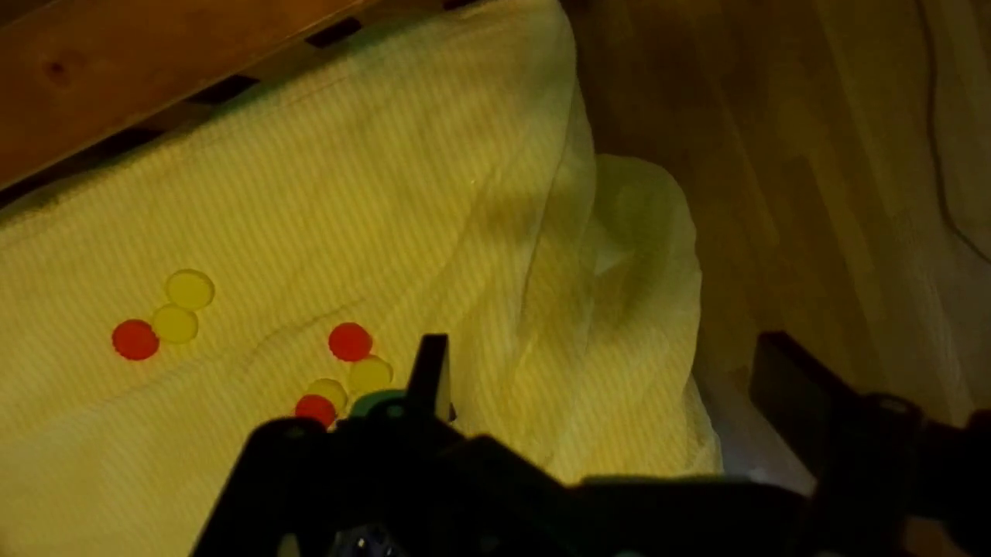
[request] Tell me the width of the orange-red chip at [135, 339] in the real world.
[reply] Looks like 3.2 cm.
